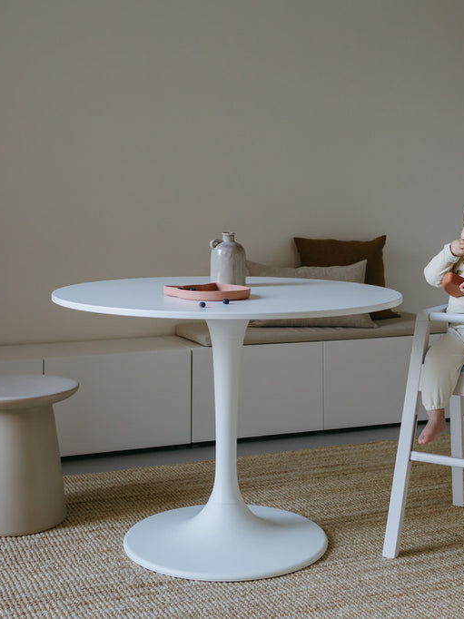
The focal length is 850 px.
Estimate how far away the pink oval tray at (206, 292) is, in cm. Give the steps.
Edge pixels: (163, 293), (250, 291)
Real size ≈ 22.5 cm
Size in pixels = √((250 − 163)² + (293 − 291)²) = 87 px
Distance = focal length × real size ÷ size in pixels = 850 × 22.5 ÷ 87 = 219.8 cm
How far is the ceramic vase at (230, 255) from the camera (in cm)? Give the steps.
Edge pixels: (228, 232), (228, 284)
Real size ≈ 14.9 cm
Size in pixels = 284 − 232 = 52 px
Distance = focal length × real size ÷ size in pixels = 850 × 14.9 ÷ 52 = 243.6 cm
